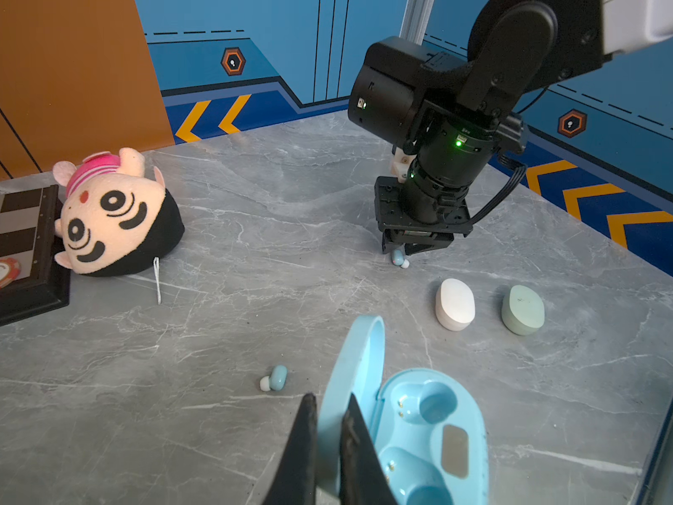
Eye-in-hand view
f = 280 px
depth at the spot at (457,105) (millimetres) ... 219
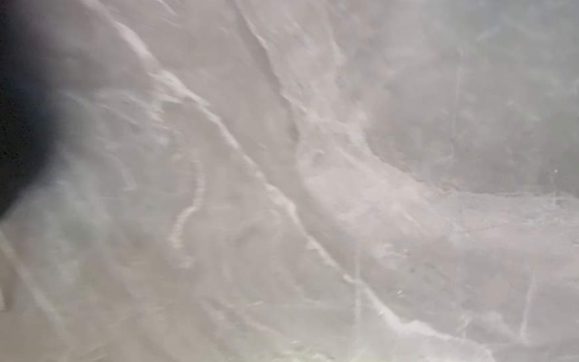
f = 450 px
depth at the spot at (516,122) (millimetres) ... 156
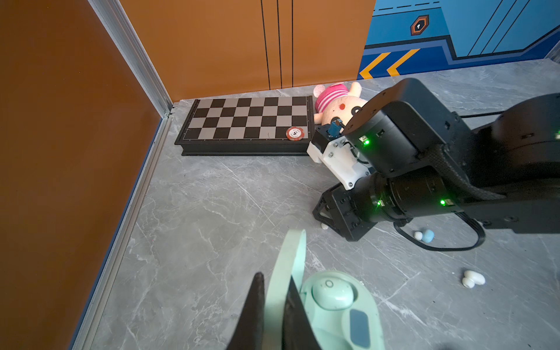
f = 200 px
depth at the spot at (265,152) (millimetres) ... 447
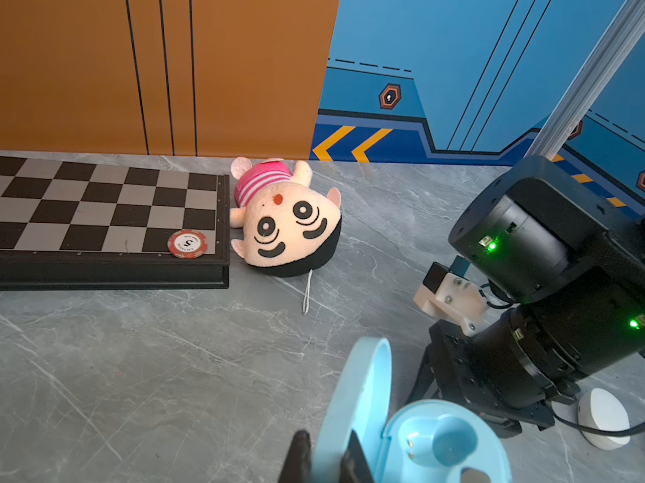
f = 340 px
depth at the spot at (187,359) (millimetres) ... 316
